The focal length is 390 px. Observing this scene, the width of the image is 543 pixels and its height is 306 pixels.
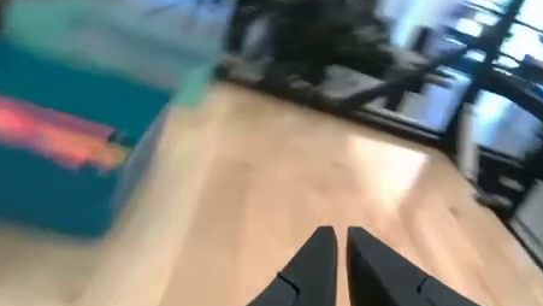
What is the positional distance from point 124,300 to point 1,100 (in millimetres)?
281

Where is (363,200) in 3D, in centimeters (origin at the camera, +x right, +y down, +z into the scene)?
(11.4, 5.9, 47.5)

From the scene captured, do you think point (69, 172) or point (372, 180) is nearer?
point (69, 172)

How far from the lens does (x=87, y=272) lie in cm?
26.7

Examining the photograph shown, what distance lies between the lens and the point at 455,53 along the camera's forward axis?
69.9cm

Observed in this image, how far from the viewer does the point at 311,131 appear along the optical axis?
2.073ft

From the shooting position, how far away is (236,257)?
0.321 meters

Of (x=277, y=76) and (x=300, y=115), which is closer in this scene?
(x=300, y=115)

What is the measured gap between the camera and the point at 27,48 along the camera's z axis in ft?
1.363

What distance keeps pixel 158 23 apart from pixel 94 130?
1.181 feet

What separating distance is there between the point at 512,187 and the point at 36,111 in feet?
2.776

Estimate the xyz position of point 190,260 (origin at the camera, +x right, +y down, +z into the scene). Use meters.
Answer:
(-0.062, 0.083, 0.303)

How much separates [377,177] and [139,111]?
1.063 ft

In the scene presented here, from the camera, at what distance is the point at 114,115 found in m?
0.435

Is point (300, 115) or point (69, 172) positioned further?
point (300, 115)

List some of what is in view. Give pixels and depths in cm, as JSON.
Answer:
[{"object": "blue bin", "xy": [27, 151], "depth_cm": 25.9}]

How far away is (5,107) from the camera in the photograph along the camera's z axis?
400mm

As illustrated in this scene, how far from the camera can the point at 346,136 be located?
66.0cm
